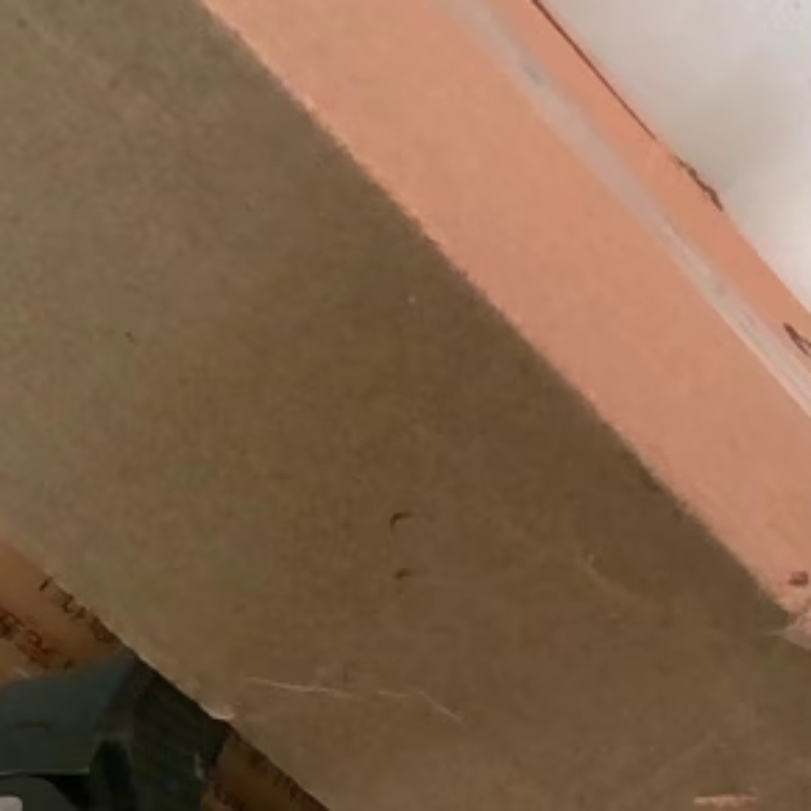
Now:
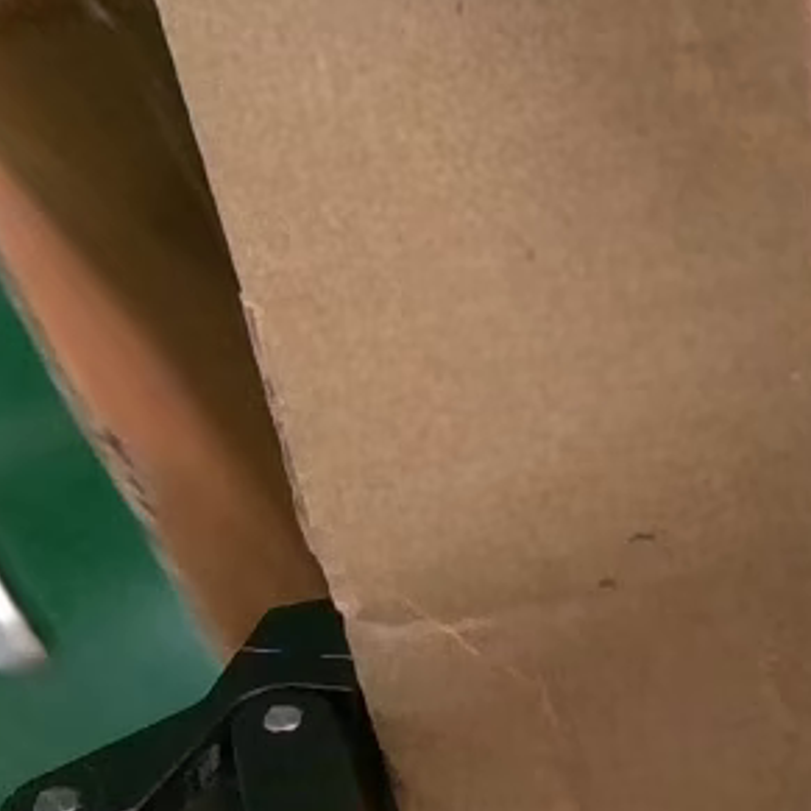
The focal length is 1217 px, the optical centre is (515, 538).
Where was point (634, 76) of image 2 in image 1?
moved
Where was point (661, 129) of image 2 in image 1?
moved
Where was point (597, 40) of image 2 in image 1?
moved
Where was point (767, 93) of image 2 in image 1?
moved
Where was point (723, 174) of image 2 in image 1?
moved
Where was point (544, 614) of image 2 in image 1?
moved
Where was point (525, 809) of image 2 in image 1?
moved
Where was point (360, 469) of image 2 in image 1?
moved
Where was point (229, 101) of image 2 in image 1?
moved
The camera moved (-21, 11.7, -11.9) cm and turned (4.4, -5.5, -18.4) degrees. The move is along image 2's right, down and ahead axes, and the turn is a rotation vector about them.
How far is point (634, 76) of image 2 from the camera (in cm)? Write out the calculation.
In image 1: it moved, so can't triangulate
Estimated depth ≈ 10.2 cm
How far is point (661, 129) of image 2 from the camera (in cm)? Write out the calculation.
In image 1: it moved, so can't triangulate
Estimated depth ≈ 10.3 cm
